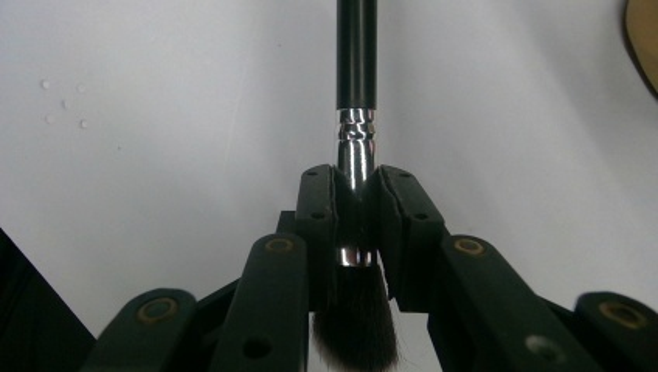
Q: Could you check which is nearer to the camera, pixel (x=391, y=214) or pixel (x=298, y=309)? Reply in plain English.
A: Should be pixel (x=298, y=309).
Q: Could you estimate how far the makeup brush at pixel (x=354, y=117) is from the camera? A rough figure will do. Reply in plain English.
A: Roughly 8 centimetres.
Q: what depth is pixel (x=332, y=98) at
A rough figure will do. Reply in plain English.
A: Roughly 15 centimetres from the viewpoint.
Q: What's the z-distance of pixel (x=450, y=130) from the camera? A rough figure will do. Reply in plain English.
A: Roughly 15 centimetres.
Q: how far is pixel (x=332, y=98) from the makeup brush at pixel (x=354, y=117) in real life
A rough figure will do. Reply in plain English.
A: About 7 centimetres, straight-line.
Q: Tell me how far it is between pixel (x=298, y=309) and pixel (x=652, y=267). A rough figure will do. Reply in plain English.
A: Approximately 19 centimetres.
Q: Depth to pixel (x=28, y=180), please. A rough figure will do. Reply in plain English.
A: Its depth is about 15 centimetres.
